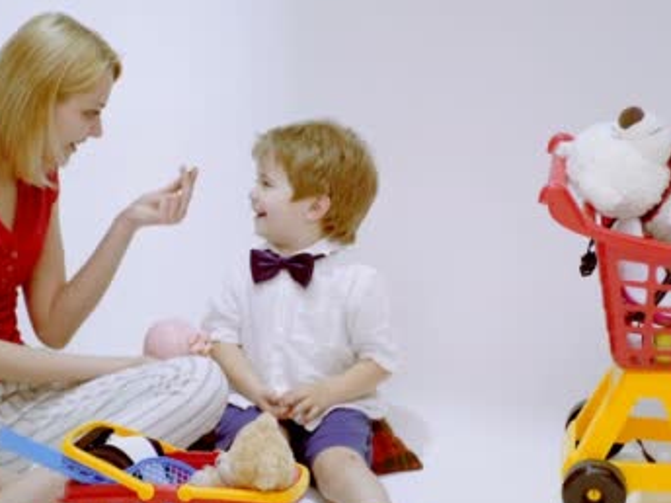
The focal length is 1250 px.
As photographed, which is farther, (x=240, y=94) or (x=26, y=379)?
(x=240, y=94)

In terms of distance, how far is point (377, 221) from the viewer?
320cm

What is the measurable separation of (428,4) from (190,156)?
0.76m

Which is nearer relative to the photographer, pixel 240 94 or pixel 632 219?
pixel 632 219

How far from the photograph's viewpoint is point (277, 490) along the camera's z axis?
74.3 inches

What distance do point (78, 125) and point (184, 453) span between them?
24.9 inches

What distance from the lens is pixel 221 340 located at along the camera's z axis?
2.57m

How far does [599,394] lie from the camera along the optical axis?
245 centimetres

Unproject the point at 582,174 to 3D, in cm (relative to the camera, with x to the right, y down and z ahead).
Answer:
(44, -14, 220)

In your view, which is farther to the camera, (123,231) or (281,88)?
(281,88)

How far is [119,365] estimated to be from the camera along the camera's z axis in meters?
2.35

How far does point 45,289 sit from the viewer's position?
249 cm

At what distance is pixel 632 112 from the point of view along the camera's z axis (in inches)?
85.4

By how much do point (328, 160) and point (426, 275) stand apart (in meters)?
0.71

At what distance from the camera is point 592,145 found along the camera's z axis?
7.23 feet

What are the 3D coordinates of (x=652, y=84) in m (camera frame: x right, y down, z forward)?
(0.80, -0.42, 3.13)

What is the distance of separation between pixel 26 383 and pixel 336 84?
4.29 ft

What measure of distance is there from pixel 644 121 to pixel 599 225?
0.20 meters

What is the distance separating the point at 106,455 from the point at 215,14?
5.83 ft

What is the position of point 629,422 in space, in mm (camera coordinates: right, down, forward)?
(576, 335, 2434)

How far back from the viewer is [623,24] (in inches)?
124
